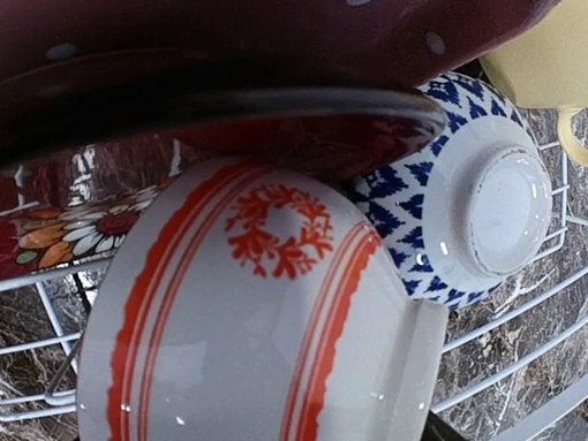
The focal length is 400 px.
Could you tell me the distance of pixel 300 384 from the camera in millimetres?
60

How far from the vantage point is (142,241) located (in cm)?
6.6

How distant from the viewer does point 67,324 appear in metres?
0.172

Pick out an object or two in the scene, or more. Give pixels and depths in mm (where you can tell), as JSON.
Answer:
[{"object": "blue-white bowl", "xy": [462, 191], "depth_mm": 127}, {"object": "dark red plate", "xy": [186, 42]}]

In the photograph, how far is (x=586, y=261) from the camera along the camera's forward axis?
284 mm

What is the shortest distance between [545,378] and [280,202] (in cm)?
37.9

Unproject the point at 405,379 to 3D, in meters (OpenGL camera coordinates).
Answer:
(0.022, -0.030, -0.070)

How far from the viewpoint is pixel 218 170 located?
7.6 cm

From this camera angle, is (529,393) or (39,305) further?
(529,393)

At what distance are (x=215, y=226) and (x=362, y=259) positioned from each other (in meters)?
0.028

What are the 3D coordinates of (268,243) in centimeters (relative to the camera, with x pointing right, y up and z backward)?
(-0.4, -0.4, -6.7)

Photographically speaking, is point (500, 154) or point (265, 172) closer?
point (265, 172)

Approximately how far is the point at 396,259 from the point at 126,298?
4.04 inches

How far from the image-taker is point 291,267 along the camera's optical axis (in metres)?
0.066

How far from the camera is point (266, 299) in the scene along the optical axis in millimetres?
64

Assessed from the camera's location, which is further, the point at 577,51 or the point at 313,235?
the point at 577,51

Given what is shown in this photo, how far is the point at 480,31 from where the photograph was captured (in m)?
0.075
